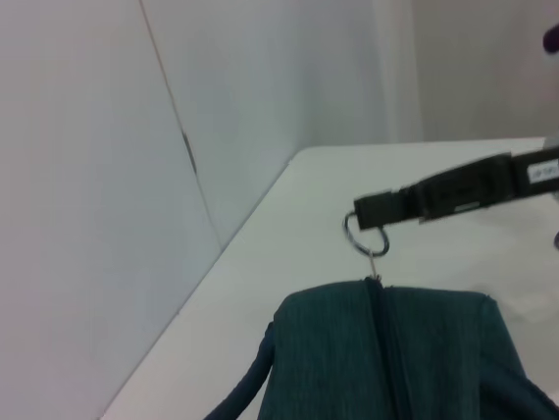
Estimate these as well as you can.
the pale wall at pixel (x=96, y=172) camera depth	466 mm
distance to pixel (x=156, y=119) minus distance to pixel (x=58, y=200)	97 mm
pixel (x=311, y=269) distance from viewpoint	585 mm
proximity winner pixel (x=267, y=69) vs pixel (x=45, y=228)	pixel (x=45, y=228)
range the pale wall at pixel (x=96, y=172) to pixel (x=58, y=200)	44 mm
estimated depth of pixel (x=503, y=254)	542 mm
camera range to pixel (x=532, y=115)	1371 mm
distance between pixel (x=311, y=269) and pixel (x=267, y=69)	268 mm
